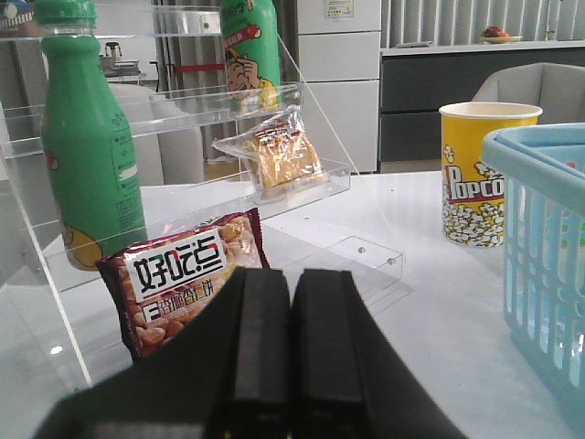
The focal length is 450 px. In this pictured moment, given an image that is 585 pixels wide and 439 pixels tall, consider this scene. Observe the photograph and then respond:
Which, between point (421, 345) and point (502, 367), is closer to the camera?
point (502, 367)

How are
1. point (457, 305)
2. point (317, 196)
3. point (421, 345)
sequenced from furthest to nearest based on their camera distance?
point (317, 196) → point (457, 305) → point (421, 345)

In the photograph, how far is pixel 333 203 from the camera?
0.787 m

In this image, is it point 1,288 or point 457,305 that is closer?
point 457,305

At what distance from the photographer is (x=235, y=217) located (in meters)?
0.395

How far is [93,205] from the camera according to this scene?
349mm

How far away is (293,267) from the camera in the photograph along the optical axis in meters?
0.570

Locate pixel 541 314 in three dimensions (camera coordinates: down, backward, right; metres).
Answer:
(0.090, -0.353, 0.194)

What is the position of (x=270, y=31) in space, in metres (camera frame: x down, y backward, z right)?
(-0.193, -0.520, -0.027)

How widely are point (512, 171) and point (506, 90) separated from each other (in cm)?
159.3

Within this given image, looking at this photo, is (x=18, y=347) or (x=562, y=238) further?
(x=18, y=347)

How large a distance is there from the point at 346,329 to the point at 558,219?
275 millimetres

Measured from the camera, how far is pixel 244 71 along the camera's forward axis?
1.696 ft

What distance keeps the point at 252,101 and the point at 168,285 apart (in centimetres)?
25.2

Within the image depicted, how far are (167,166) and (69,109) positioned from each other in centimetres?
129.9

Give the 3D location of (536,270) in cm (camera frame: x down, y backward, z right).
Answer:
(5.5, -34.9, 18.7)

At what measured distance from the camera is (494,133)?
391 mm

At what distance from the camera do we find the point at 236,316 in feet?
0.298

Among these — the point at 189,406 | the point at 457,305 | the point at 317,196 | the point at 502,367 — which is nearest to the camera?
the point at 189,406

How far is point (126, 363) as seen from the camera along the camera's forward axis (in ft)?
1.338

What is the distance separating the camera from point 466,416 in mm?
336

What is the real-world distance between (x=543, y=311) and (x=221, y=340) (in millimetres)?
343
